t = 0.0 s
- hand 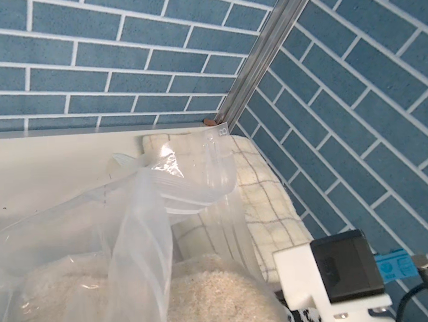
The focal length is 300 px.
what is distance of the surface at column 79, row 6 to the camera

Approx. 37.8 cm.

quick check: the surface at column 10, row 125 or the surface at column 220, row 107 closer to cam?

The surface at column 10, row 125.

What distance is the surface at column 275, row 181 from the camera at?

Approx. 52.1 cm.

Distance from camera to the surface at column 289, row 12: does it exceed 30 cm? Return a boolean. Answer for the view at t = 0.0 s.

True

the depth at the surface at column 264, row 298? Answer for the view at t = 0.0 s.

Approx. 17.5 cm.

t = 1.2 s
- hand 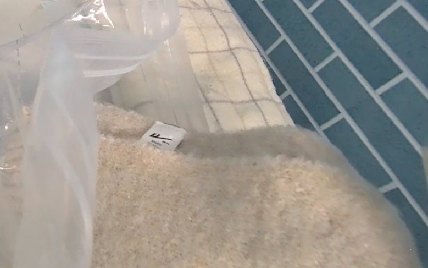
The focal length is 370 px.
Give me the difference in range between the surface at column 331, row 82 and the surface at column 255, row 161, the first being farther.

Approx. 34.7 cm.

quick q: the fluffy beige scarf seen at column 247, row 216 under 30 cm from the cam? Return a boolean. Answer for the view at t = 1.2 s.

True

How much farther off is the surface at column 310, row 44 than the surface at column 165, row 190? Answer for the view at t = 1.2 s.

Approx. 35.6 cm.

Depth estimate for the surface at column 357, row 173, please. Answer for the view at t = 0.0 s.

Approx. 53.3 cm.

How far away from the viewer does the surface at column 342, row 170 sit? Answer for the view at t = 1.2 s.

Approx. 20.5 cm.

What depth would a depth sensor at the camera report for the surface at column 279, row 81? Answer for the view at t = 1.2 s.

Approx. 59.1 cm.

